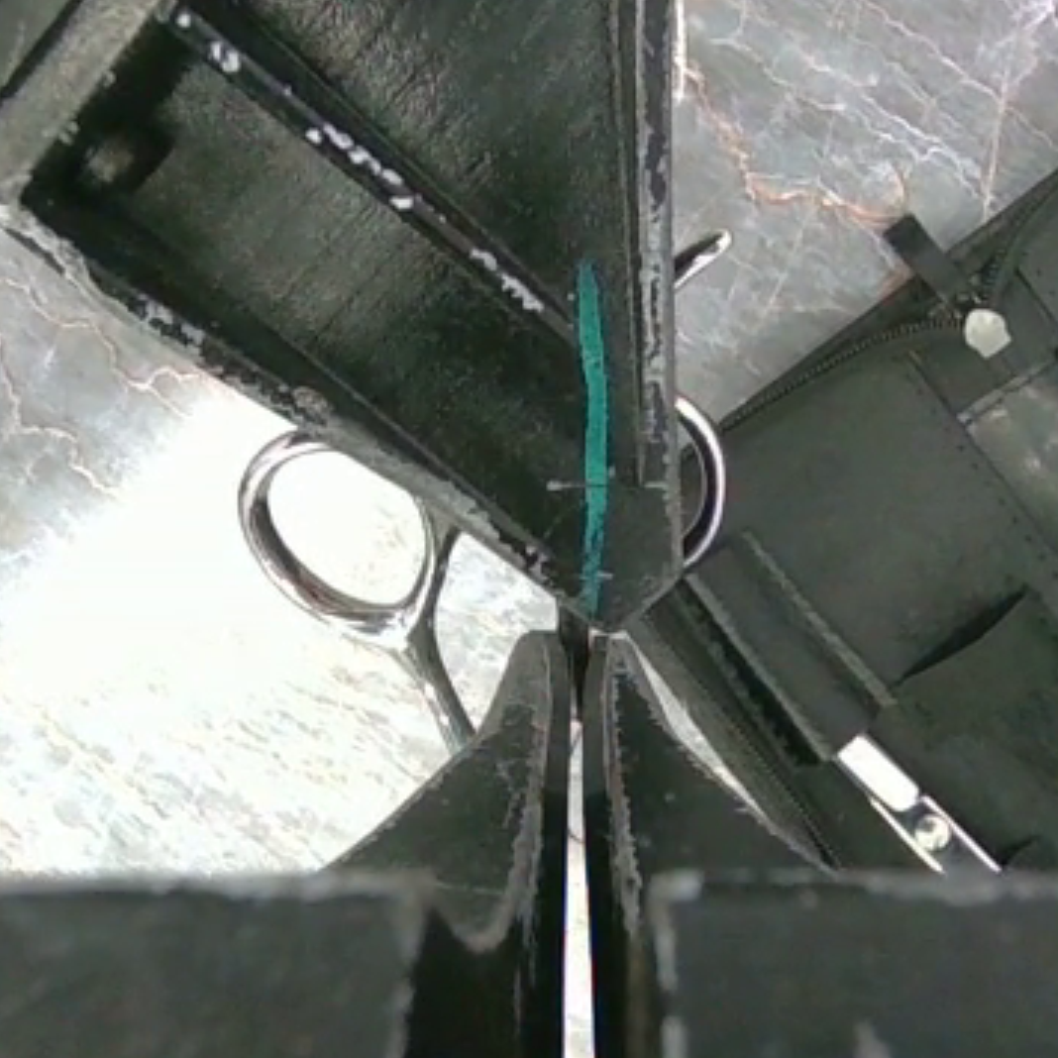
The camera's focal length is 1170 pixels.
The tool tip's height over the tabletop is fourteen centimetres.
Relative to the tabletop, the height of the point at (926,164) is zero centimetres.
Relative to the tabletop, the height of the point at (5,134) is nineteen centimetres.
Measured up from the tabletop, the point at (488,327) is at seventeen centimetres.
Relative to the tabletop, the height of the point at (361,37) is eighteen centimetres.
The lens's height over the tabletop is twenty-eight centimetres.
